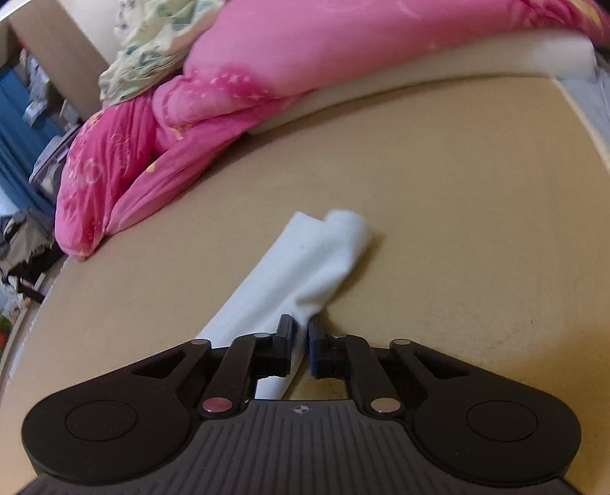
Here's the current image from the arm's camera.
**Depth of the spot at pixel (x=455, y=109) from the viewer?**
Approximately 9.4 inches.

**What's the z-distance of the spot at pixel (x=294, y=87) from the camera?**
That's 12.3 inches.

**Give me the range from the camera to the spot at pixel (x=420, y=284).**
It's 5.9 inches away.

**please estimate depth for the spot at pixel (x=86, y=310)**
Looks like 16.4 inches.

**90 inches — is the spot at pixel (x=63, y=266) closer than that to the camera?**
yes

